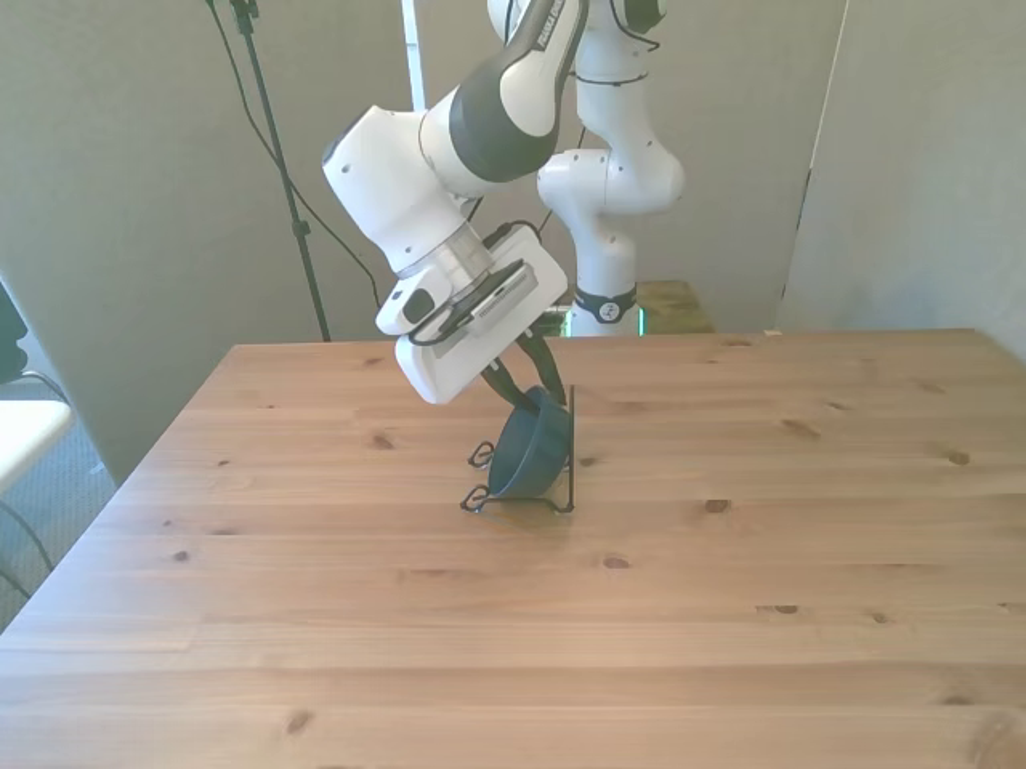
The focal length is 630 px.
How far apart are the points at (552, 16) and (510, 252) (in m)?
0.218
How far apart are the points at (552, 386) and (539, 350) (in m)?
0.044
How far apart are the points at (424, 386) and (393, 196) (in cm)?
17.6
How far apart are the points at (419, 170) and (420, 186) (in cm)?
1.6
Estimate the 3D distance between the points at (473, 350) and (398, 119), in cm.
22.6
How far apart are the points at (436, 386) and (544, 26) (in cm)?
34.6
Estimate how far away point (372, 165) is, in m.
0.545
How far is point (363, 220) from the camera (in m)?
0.570
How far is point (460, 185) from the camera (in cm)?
59.3
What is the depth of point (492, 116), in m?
0.520
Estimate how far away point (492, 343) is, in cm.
63.4
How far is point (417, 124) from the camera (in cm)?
59.9
